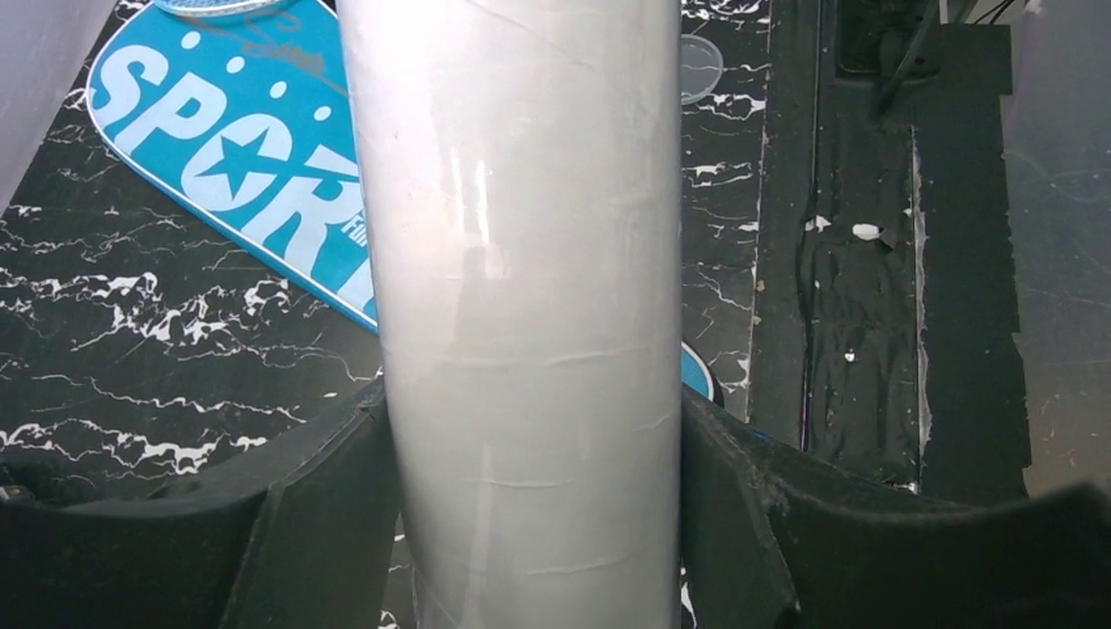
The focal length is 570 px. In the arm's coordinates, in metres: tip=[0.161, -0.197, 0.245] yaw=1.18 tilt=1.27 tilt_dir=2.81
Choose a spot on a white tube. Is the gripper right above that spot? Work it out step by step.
White tube: at (515, 92)
Where the gripper would land: (536, 387)
Gap right in the picture ≈ 0.013 m (as if seen from straight overhead; perspective puts the point's pixel left of the landing spot)
Gap up in the picture ≈ 0.025 m
Picture right, in the arm's axes = (cos(yaw), sin(yaw)) = (cos(1.18), sin(1.18)) = (0.381, 0.925)
Picture up, in the arm's axes = (-sin(yaw), cos(yaw)) = (-0.925, 0.381)
Move = gap right * picture right + gap up * picture up = 0.013 * (0.381, 0.925) + 0.025 * (-0.925, 0.381) = (-0.018, 0.022) m
New position = tip + move = (0.161, -0.197) + (-0.018, 0.022) = (0.143, -0.175) m
Distance to move = sqrt((-0.018)^2 + 0.022^2) = 0.028 m
Lined up (within 0.02 m)? 0.028 >= 0.02, so no
